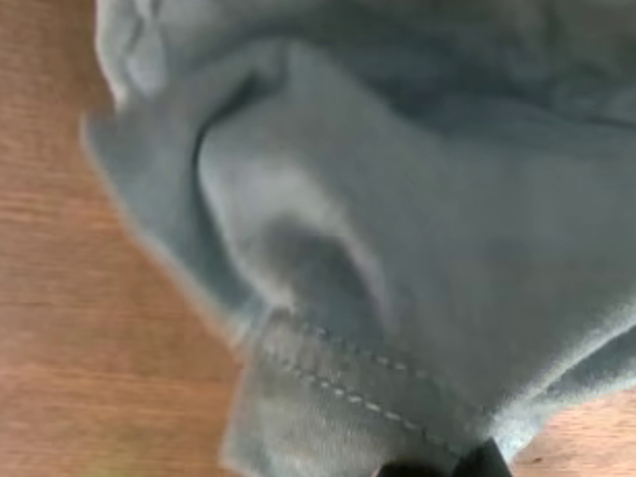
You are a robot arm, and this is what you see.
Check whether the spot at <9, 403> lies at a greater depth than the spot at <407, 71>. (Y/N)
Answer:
Y
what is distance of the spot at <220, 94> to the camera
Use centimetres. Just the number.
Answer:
18
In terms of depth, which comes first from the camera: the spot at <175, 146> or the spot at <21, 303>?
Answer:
spot at <175, 146>
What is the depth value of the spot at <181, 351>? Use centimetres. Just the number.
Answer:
23
